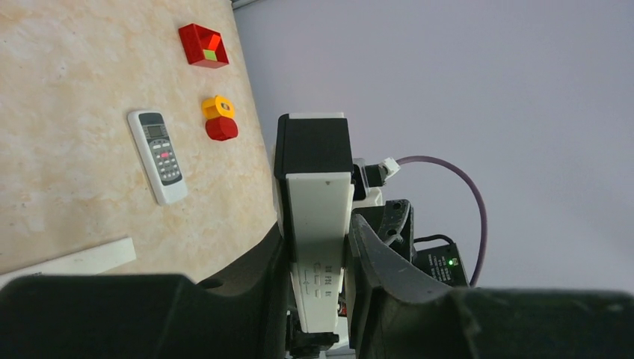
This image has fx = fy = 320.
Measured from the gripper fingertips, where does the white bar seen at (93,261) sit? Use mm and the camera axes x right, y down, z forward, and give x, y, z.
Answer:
(-243, 68, 191)
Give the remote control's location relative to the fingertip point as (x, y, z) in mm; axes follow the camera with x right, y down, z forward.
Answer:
(-240, -98, 288)
